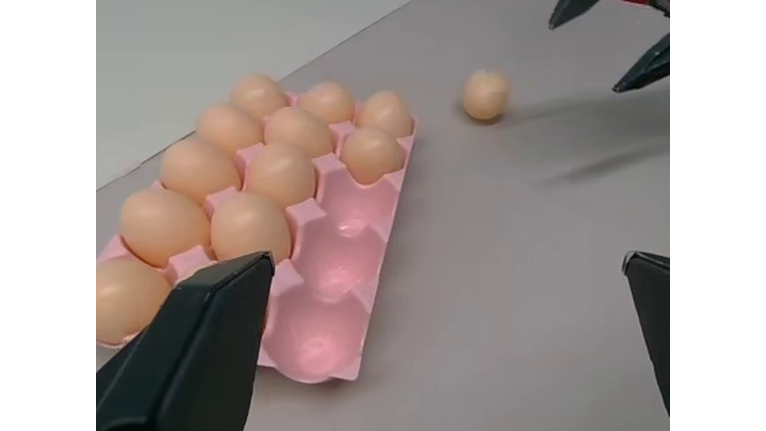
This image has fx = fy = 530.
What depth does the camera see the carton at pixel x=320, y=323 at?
Around 0.248 m
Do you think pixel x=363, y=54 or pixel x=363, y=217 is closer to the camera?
Pixel x=363, y=217
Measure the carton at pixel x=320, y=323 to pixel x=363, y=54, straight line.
Around 0.343 m
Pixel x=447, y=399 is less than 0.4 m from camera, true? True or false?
True
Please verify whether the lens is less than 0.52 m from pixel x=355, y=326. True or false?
True
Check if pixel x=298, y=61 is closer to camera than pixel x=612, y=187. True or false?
False
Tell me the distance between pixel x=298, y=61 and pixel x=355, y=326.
Around 0.336 m
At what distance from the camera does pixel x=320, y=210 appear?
Around 0.281 m
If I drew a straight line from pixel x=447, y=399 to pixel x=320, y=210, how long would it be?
Around 0.115 m
